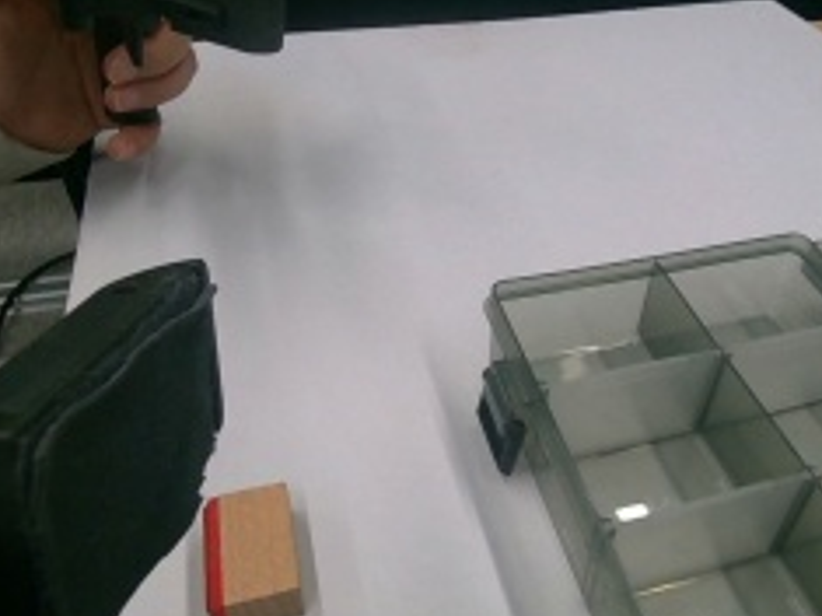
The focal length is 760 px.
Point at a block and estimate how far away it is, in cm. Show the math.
Position in the image: (253, 558)
Edges: (202, 567), (298, 549)
Apparent size = √((298 − 202)² + (567 − 549)²) = 98 px
Physical size ≈ 2.6 cm
Distance = focal length × physical size ÷ apparent size = 760 × 2.6 ÷ 98 = 20.2 cm
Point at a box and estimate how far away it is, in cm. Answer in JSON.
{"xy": [722, 421], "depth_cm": 25.0}
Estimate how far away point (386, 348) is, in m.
0.296
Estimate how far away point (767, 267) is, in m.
0.293
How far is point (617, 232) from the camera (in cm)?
36.0
